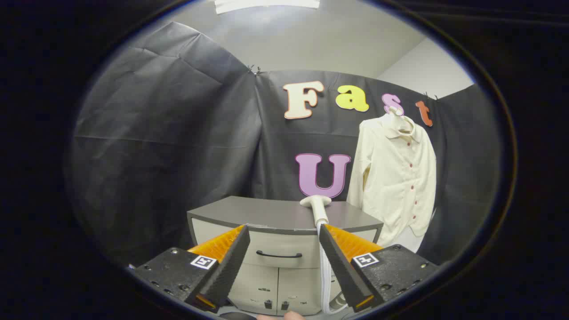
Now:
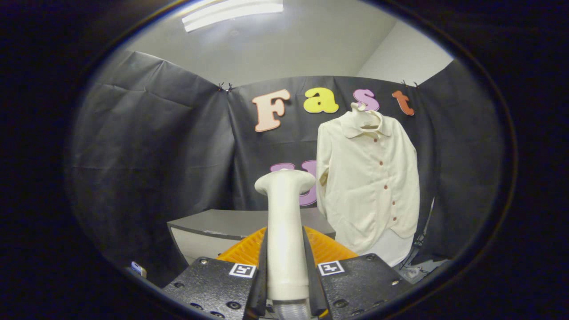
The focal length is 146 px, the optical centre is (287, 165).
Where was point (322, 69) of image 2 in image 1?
[345, 67]
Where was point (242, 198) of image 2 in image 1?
[263, 186]
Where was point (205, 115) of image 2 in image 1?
[234, 94]
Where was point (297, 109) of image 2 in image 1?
[328, 102]
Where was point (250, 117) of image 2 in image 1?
[279, 103]
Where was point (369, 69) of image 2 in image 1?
[390, 76]
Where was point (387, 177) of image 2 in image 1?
[414, 179]
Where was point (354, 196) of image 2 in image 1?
[389, 193]
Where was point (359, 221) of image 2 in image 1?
[389, 216]
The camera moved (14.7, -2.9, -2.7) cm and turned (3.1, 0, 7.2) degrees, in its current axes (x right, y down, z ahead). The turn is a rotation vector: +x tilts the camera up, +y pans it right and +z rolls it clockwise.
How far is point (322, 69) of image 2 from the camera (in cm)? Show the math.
In image 1: (345, 67)
Lens distortion: too large to triangulate
Depth by eye ≈ 187.7 cm
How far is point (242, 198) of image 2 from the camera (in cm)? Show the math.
In image 1: (263, 186)
Lens distortion: too large to triangulate
Depth by eye ≈ 79.5 cm
